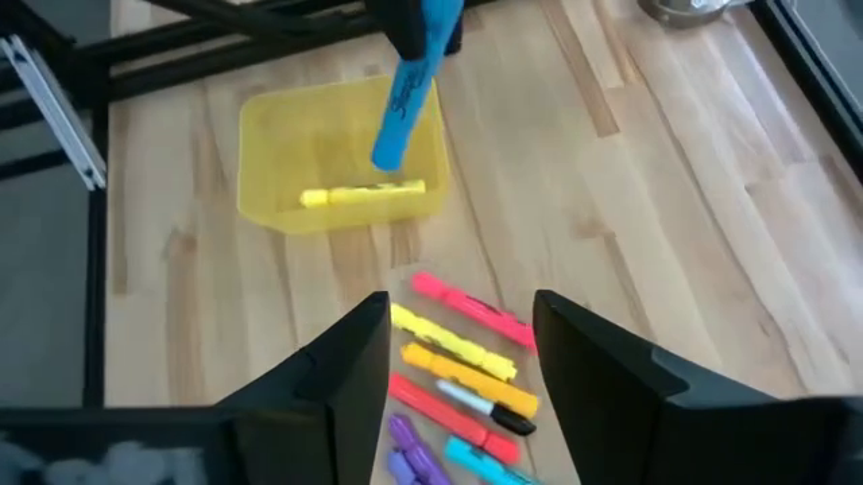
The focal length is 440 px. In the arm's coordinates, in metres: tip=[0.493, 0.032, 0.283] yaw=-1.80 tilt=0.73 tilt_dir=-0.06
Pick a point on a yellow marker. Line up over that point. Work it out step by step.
Yellow marker: pixel (502, 392)
Going straight down, the gripper lands at: (491, 377)
Gap right in the image ≈ 0.008 m
Gap up in the image ≈ -0.012 m
Image right, in the arm's axes = (cos(yaw), sin(yaw)) = (cos(-1.80), sin(-1.80)) = (-0.227, -0.974)
Image up, in the arm's axes = (-sin(yaw), cos(yaw)) = (0.974, -0.227)
Move = gap right · image right + gap up · image up = 0.008 · (-0.227, -0.974) + (-0.012) · (0.974, -0.227) = (-0.014, -0.005) m
Goal = tip + move = (0.493, 0.032) + (-0.014, -0.005) = (0.479, 0.027) m
Length of the move = √((-0.014)² + (-0.005)²) = 0.015 m
Already lined up (within 0.02 m)? 0.015 < 0.02, so yes
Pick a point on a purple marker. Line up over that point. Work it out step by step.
Purple marker: pixel (421, 458)
Going straight down, the gripper lands at: (491, 377)
Gap right in the image ≈ -0.058 m
Gap up in the image ≈ -0.062 m
Image right, in the arm's axes = (cos(yaw), sin(yaw)) = (cos(-1.80), sin(-1.80)) = (-0.227, -0.974)
Image up, in the arm's axes = (-sin(yaw), cos(yaw)) = (0.974, -0.227)
Move = gap right · image right + gap up · image up = -0.058 · (-0.227, -0.974) + (-0.062) · (0.974, -0.227) = (-0.047, 0.071) m
Goal = tip + move = (0.493, 0.032) + (-0.047, 0.071) = (0.446, 0.103) m
Length of the move = √((-0.047)² + 0.071²) = 0.085 m
Already lined up (within 0.02 m)? 0.085 ≥ 0.02, so no
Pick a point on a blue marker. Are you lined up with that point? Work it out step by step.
Blue marker: pixel (465, 456)
Going straight down, the gripper lands at: (491, 377)
Gap right in the image ≈ -0.023 m
Gap up in the image ≈ -0.059 m
Image right, in the arm's axes = (cos(yaw), sin(yaw)) = (cos(-1.80), sin(-1.80)) = (-0.227, -0.974)
Image up, in the arm's axes = (-sin(yaw), cos(yaw)) = (0.974, -0.227)
Move = gap right · image right + gap up · image up = -0.023 · (-0.227, -0.974) + (-0.059) · (0.974, -0.227) = (-0.052, 0.036) m
Goal = tip + move = (0.493, 0.032) + (-0.052, 0.036) = (0.441, 0.068) m
Length of the move = √((-0.052)² + 0.036²) = 0.063 m
Lined up (within 0.02 m)? 0.063 ≥ 0.02, so no
